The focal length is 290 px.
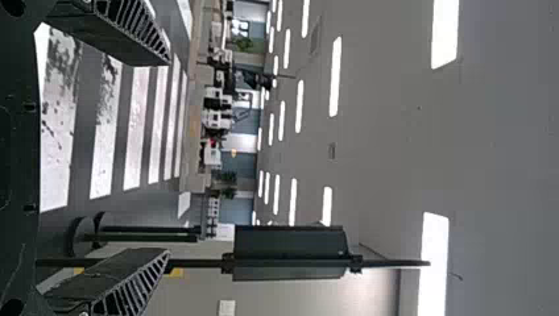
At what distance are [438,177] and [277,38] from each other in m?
9.15

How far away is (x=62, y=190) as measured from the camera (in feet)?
6.09

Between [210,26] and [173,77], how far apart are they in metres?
3.34

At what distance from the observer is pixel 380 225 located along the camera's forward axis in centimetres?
290.3

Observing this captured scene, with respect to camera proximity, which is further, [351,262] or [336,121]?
[336,121]

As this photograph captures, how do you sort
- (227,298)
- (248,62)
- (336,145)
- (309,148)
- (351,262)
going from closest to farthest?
(351,262), (227,298), (336,145), (309,148), (248,62)

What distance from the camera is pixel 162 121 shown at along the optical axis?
4382 millimetres

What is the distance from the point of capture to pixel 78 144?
2.01m

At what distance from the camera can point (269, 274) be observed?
1.69 meters

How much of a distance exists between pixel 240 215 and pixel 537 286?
11264 mm

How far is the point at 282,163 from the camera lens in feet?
26.00

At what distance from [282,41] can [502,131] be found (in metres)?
8.36

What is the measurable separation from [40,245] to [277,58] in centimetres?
921.6

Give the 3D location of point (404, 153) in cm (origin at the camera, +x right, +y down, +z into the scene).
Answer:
(113.2, -2.8, 260.1)

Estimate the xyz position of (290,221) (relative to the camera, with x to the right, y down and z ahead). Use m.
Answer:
(0.240, 1.493, 6.502)

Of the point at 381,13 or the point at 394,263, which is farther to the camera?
the point at 381,13

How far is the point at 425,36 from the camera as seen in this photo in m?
2.42

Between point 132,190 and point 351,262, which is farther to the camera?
point 132,190

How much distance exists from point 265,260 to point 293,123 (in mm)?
5522

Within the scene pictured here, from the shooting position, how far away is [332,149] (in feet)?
14.20

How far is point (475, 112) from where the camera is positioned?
1.87 m

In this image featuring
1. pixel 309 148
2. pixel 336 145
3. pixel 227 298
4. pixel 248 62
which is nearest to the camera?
pixel 227 298

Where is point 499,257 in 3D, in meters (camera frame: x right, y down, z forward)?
(1.264, 0.585, 1.632)
